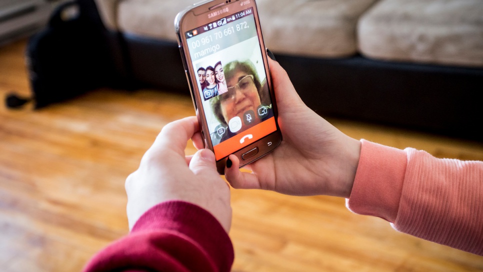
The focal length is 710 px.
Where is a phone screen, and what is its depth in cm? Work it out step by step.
Location: (232, 81)
Edges: (222, 18), (241, 147)
Span in the image = sqrt((241 - 222)^2 + (147 - 18)^2) = 130 px
Physical span ≈ 10.9 cm
Distance from the camera = focal length * physical span / span in the image = 710 * 10.9 / 130 = 59.5 cm
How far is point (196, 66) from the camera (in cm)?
56.6
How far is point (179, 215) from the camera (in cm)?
46.5
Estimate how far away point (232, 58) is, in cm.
58.2
